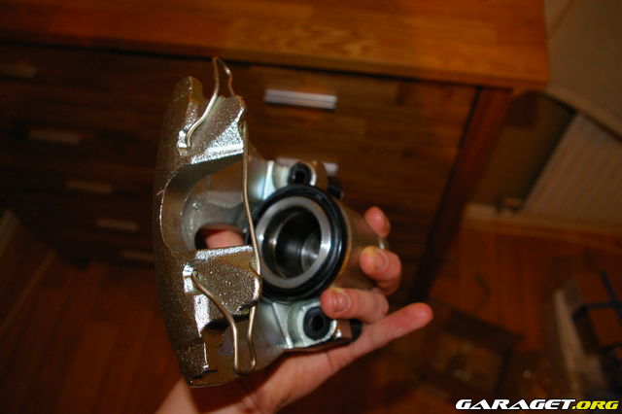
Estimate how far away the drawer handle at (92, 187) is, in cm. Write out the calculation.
Endpoints: (65, 184), (113, 190)
Real size ~ 11.4 cm
Size in pixels = sqrt((113 - 65)**2 + (190 - 184)**2) = 48 px
Focal length ~ 540 px
Depth = focal length * real size / size in pixels = 540 * 11.4 / 48 = 128.2 cm
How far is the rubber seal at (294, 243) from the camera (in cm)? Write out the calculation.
Endpoints: (299, 184), (299, 300)
Real size ~ 6.5 cm
Size in pixels = 300 - 184 = 116 px
Depth = focal length * real size / size in pixels = 540 * 6.5 / 116 = 30.3 cm
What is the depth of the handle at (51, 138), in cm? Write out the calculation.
Endpoints: (27, 133), (81, 140)
Real size ~ 11.3 cm
Size in pixels = sqrt((81 - 27)**2 + (140 - 133)**2) = 54 px
Depth = focal length * real size / size in pixels = 540 * 11.3 / 54 = 113.0 cm
